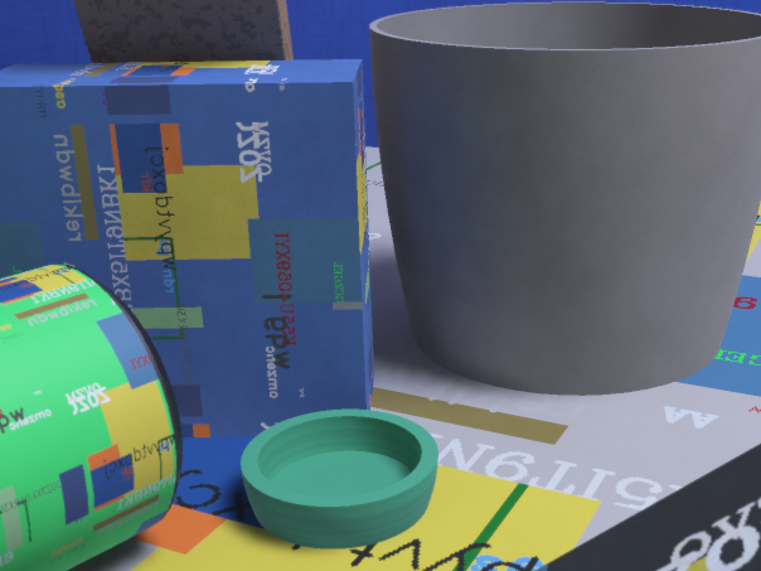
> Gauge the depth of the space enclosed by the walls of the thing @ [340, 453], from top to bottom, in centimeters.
1.1
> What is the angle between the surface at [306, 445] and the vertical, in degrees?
11
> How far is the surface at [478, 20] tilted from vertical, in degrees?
1
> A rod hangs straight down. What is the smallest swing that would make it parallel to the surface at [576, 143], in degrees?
3
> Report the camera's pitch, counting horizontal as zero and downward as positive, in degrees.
20
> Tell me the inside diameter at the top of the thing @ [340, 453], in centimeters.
4.6
